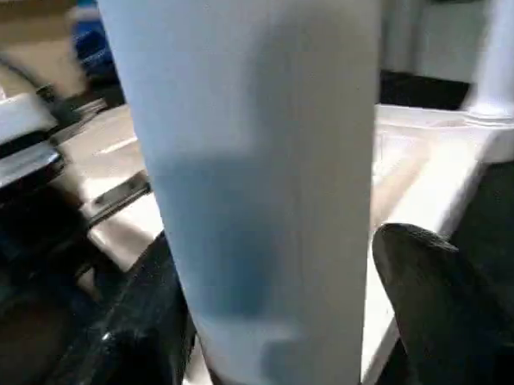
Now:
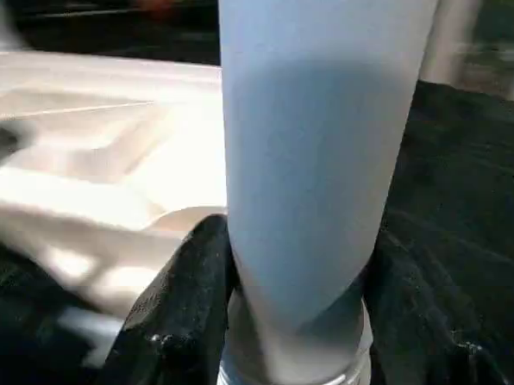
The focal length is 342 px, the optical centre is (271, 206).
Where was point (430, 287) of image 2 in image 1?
on the gripper
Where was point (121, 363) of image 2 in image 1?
on the gripper
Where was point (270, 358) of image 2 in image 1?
out of view
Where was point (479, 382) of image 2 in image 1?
on the gripper
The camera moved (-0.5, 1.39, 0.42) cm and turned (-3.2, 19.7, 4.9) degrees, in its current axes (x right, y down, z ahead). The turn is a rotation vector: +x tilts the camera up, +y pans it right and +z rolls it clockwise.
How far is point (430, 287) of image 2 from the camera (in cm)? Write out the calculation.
Same point in image 1: it moves with the camera, so can't triangulate
Depth by eye ~ 7.1 cm
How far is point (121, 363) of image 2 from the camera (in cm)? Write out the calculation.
Same point in image 1: it moves with the camera, so can't triangulate
Depth by eye ~ 5.6 cm
